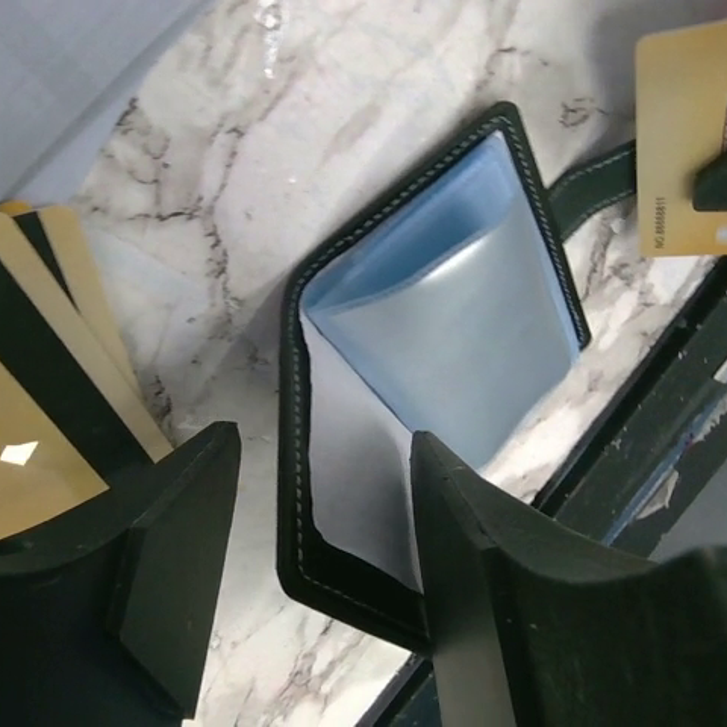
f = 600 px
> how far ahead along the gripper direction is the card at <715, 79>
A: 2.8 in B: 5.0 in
A
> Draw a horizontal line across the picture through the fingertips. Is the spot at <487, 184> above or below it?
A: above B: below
A
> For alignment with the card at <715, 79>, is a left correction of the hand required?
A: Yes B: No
B
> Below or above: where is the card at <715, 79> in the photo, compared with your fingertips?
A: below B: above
B
